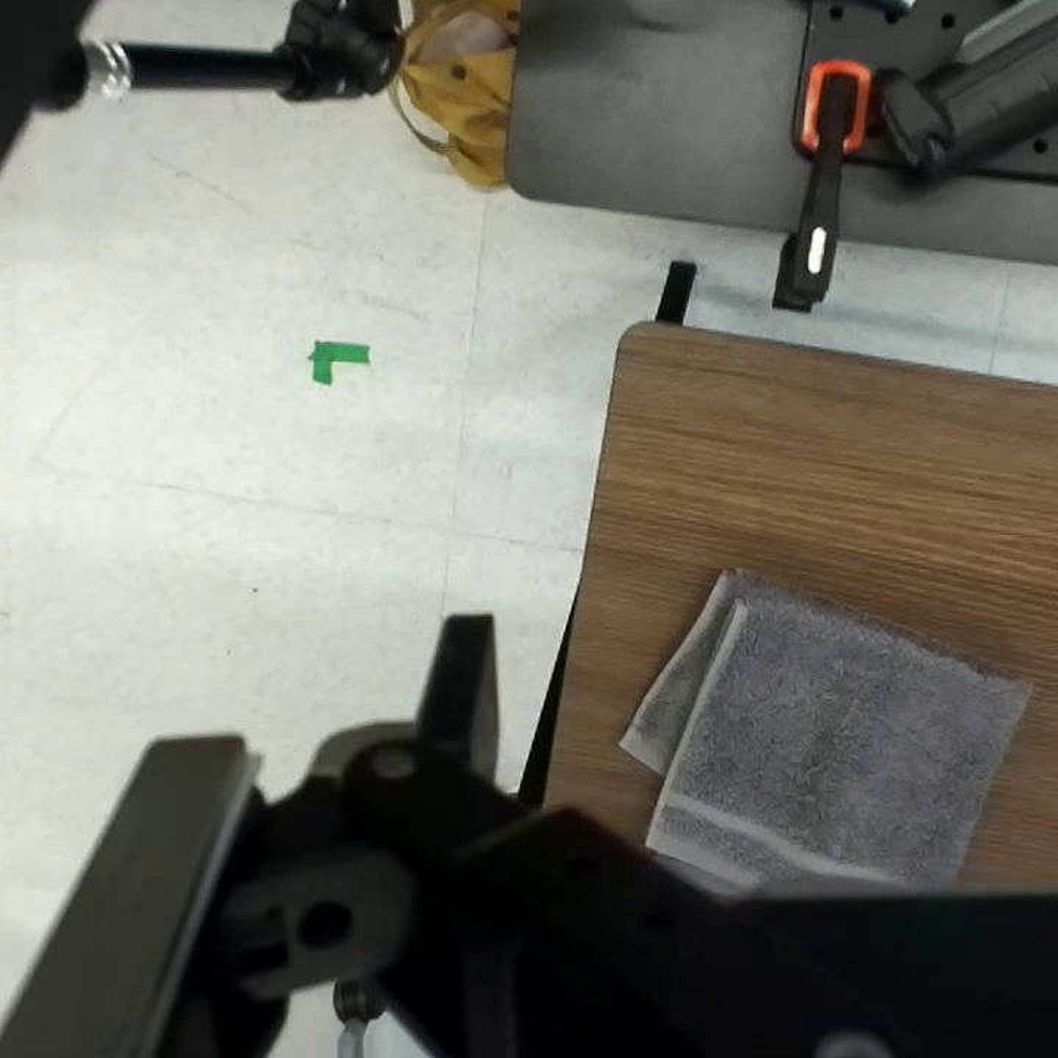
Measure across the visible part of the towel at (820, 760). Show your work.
Actual size ≈ 18.9 cm
Edge pixels: (651, 692), (974, 823)
Size in pixels = √((974 - 651)² + (823 - 692)²) = 349 px
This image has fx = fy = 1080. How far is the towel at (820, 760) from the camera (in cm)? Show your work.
Distance from the camera = focal length · actual size / size in pixels = 1080 · 18.9 / 349 = 58.5 cm
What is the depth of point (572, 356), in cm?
140.1
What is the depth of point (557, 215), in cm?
136.3
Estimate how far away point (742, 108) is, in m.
0.550
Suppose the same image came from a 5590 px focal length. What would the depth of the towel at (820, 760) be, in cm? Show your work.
Distance from the camera = focal length · actual size / size in pixels = 5590 · 18.9 / 349 = 302.7 cm
